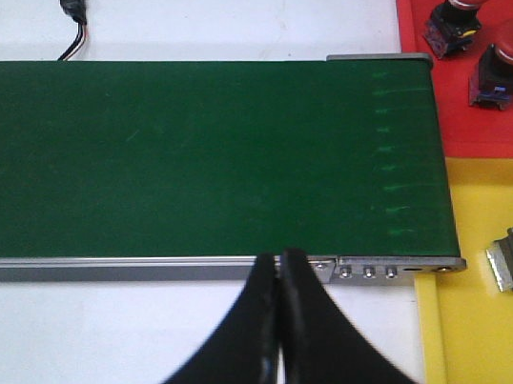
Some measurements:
Prompt: Quick check: if the gripper pushes 300 millimetres straight ahead, do the fingertips stop short of the yellow tray seen at [495, 345]? Write 1 for yes and 0 for no.
Response: 0

Prompt: Should the yellow tray seen at [495, 345] be moved right in order to line up with the stationary gripper? Write 1 for yes and 0 for no.
Response: 0

